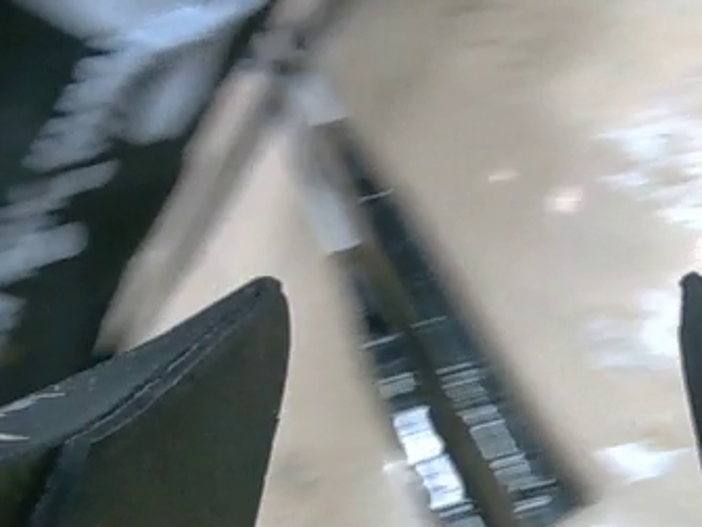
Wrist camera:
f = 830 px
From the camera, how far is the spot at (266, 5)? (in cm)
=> 31.7
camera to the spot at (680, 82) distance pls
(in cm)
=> 34.7
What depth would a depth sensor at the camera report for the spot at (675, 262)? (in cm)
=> 33.8
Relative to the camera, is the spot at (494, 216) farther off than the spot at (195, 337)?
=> Yep
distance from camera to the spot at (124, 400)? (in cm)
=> 9.5
